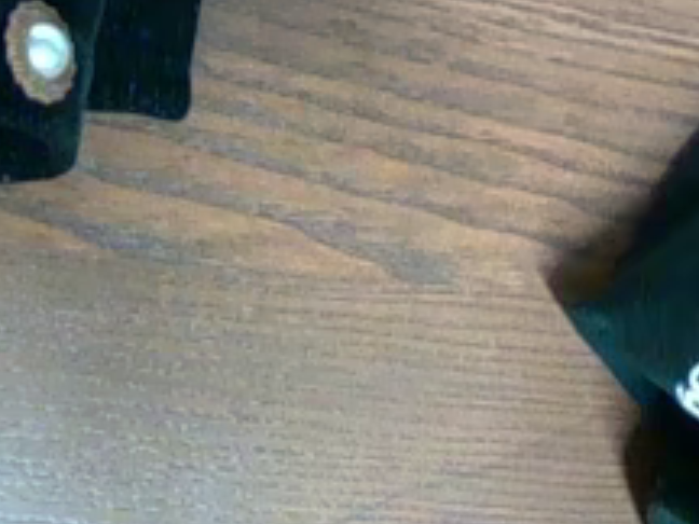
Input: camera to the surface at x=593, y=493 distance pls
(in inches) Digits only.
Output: 13.3
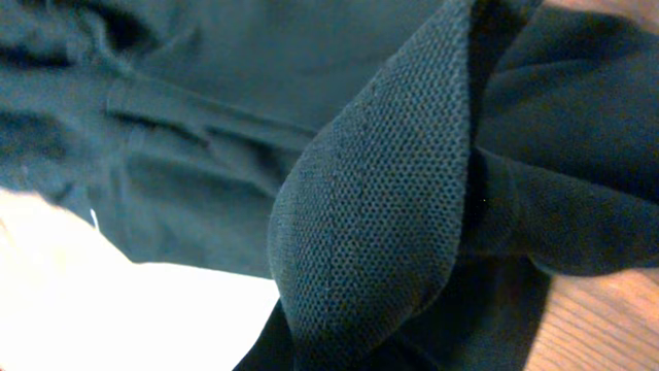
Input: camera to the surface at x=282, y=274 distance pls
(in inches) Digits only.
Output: 3.1
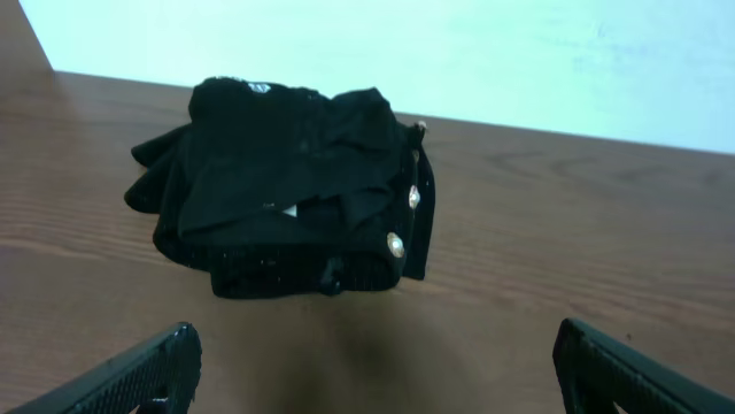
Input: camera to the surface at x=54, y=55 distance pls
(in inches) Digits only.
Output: 23.4
